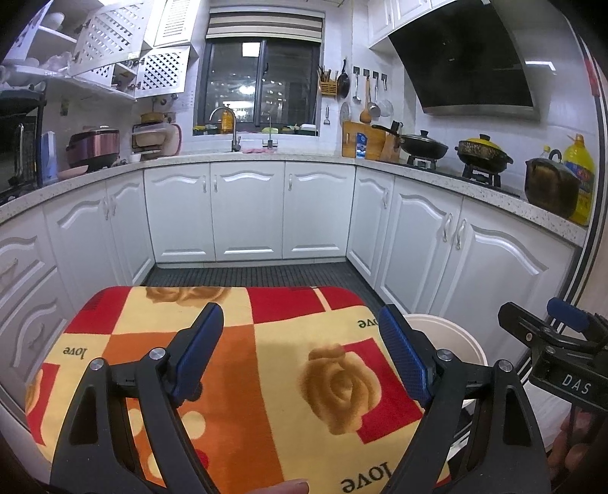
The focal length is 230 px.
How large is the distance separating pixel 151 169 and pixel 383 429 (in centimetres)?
159.5

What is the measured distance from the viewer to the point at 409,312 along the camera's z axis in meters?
0.980

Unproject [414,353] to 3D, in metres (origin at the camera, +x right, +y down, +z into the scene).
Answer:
(0.044, 0.041, 0.076)

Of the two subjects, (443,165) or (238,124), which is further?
(238,124)

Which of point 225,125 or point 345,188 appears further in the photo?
point 225,125

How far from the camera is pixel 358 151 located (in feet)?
5.258

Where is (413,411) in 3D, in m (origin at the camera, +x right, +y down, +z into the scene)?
(0.139, 0.203, 0.213)

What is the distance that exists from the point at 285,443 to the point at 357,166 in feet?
5.019

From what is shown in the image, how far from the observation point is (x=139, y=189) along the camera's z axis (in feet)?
3.803

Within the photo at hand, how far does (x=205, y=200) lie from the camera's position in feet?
4.446

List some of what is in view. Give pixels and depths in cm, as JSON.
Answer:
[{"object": "cloth", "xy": [266, 380], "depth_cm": 26.4}]

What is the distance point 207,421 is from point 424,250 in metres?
0.940

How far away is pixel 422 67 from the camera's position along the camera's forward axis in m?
1.017

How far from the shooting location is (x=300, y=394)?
0.248 m

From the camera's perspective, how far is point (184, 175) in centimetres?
126.2

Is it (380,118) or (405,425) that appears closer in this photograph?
(405,425)

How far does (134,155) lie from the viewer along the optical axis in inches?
49.37

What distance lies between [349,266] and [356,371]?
4.711ft
